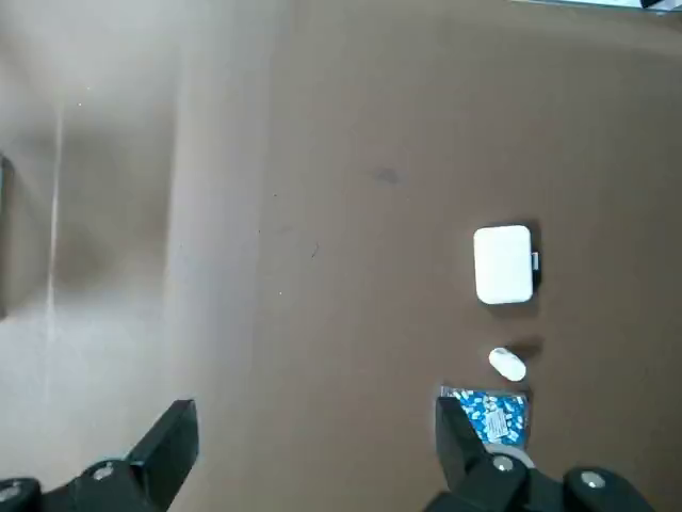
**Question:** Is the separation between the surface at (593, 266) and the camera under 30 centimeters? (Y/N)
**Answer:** N.

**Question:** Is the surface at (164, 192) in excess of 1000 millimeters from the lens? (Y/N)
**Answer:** N.

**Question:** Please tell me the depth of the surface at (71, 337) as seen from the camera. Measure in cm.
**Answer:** 60.5 centimeters.

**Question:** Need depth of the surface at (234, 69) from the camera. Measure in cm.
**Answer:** 57.7 centimeters.

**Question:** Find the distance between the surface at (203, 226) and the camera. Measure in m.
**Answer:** 0.594 meters.

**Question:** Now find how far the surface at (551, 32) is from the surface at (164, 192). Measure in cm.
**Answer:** 60.0 centimeters.

